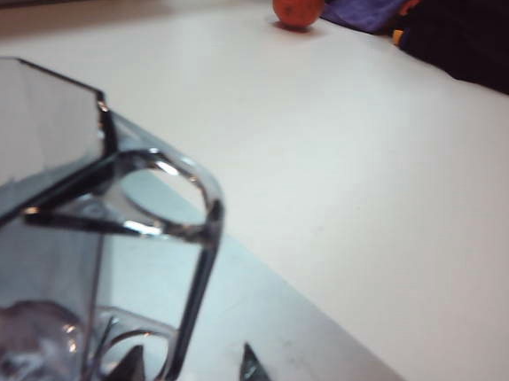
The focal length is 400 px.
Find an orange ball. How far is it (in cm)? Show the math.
Location: (297, 2)
Edges: (272, 8), (323, 8)
Span in pixels = 323 - 272 = 51 px
Real span ≈ 7.5 cm
Distance = focal length × real span / span in pixels = 400 × 7.5 / 51 = 58.8 cm
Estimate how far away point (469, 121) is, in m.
0.44
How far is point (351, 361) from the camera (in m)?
0.18
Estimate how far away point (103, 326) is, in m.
0.17
